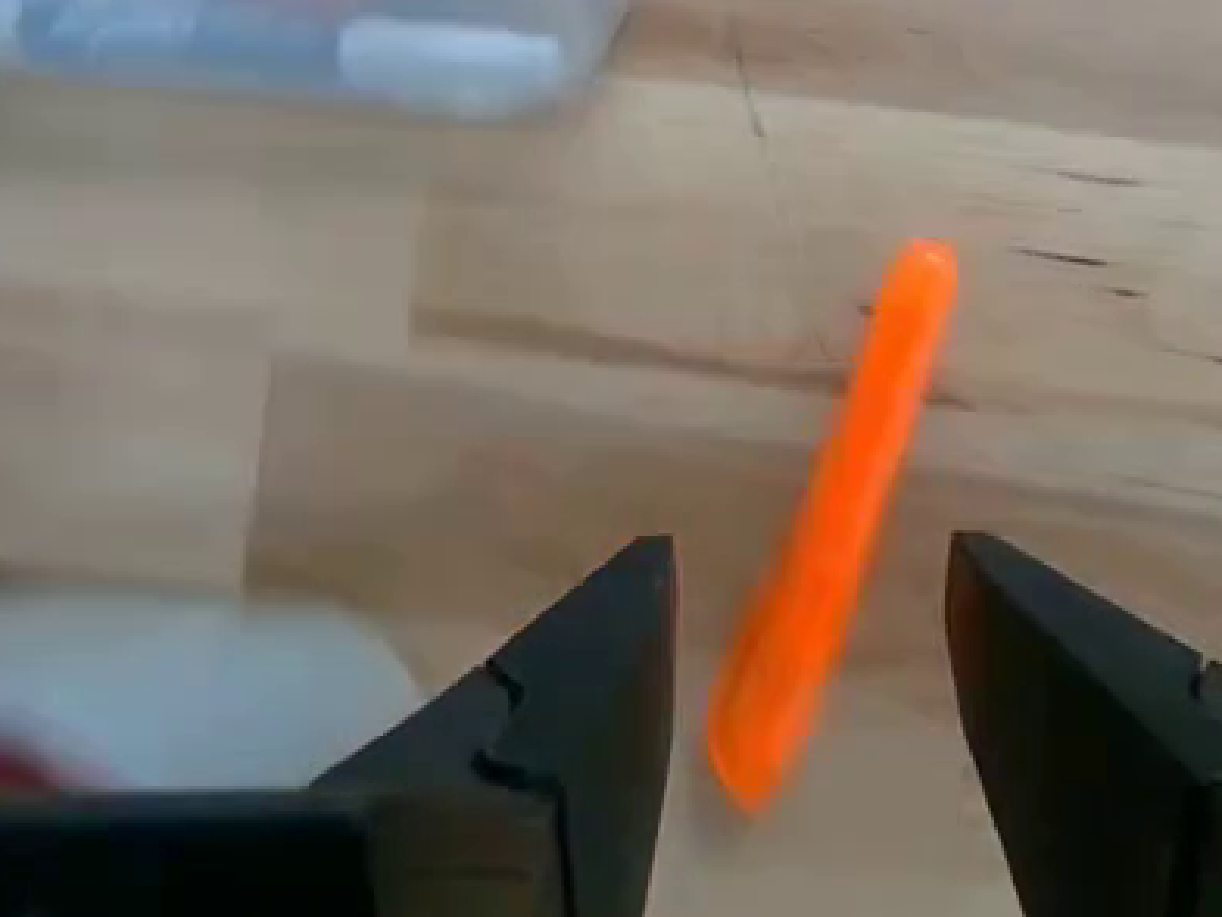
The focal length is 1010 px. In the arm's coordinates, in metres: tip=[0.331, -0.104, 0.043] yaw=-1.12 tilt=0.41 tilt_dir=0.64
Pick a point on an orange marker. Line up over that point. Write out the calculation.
Orange marker: at (830, 531)
Where the gripper would land: (822, 532)
Gap right in the picture ~ 0.001 m
Gap up in the picture ~ 0.000 m
Picture right, in the arm's axes = (cos(yaw), sin(yaw)) = (cos(-1.12), sin(-1.12)) = (0.436, -0.900)
Picture up, in the arm's axes = (-sin(yaw), cos(yaw)) = (0.900, 0.436)
Move = gap right * picture right + gap up * picture up = 0.001 * (0.436, -0.900) + 0.000 * (0.900, 0.436) = (0.000, -0.001) m
Target = tip + move = (0.331, -0.104) + (0.000, -0.001) = (0.331, -0.105) m
Length of the move = sqrt(0.000**2 + (-0.001)**2) = 0.001 m
Already lined up (within 0.02 m)? 0.001 < 0.02, so yes
